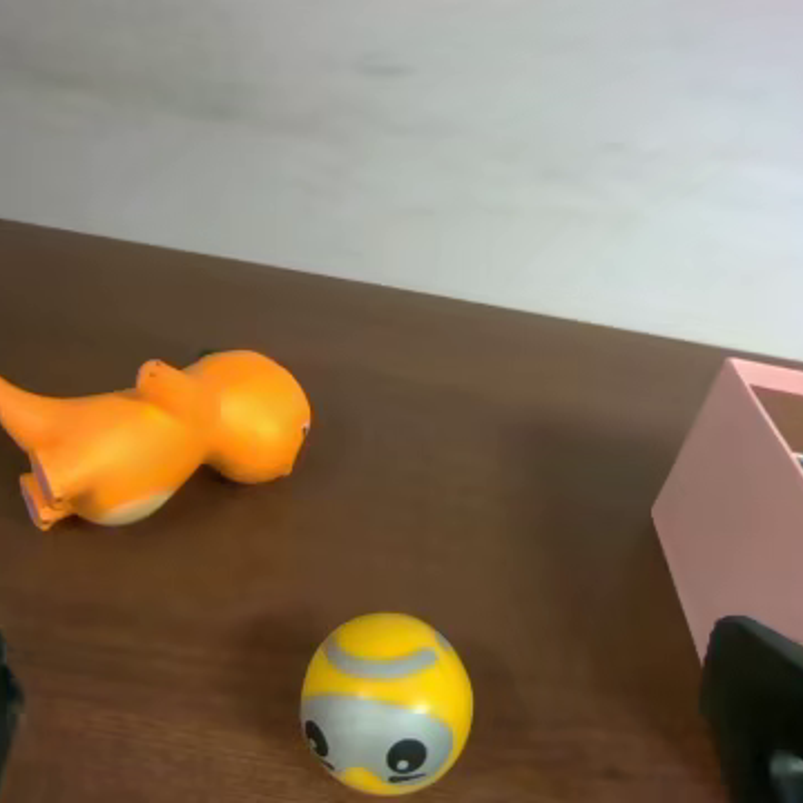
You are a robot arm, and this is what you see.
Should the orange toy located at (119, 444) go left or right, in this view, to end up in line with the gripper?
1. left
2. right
2
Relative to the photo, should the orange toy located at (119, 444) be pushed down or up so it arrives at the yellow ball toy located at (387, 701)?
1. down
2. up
1
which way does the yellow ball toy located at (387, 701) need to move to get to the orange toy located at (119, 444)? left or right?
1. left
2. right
1
